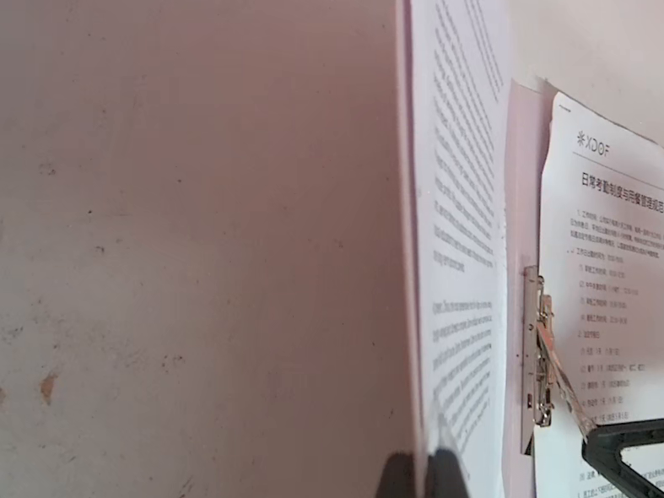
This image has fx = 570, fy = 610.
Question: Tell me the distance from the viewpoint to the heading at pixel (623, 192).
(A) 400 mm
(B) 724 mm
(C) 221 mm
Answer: (A)

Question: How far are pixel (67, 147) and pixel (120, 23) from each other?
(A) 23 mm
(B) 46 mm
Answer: (B)

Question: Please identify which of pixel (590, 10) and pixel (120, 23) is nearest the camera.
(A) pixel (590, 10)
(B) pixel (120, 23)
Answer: (B)

